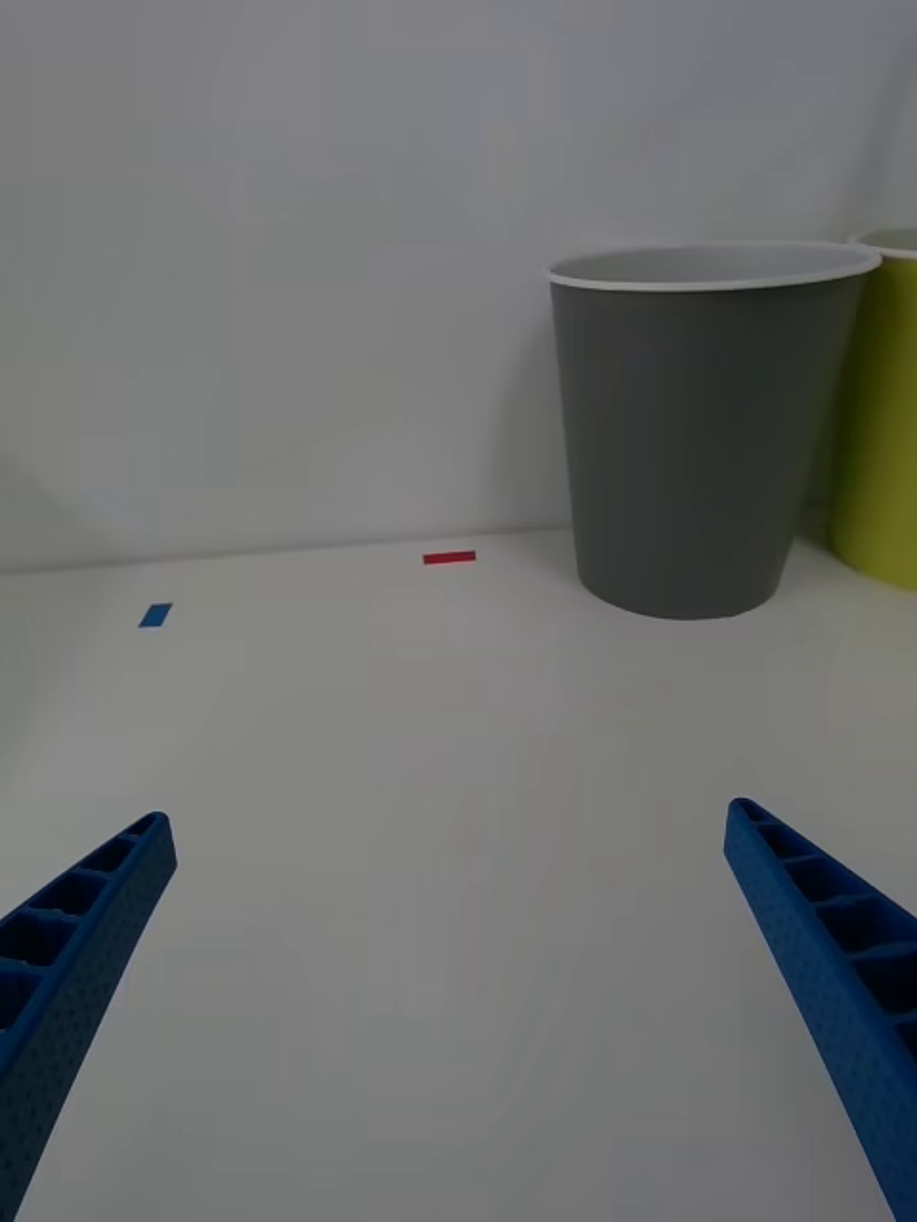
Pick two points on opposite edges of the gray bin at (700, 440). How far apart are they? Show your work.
Physical size ≈ 26.9 cm
Edge pixels: (714, 247), (724, 616)
Size in the image = √((724 - 714)² + (616 - 247)²) = 369 px
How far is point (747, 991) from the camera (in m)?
0.296
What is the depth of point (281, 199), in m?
0.537
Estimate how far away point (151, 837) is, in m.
0.146
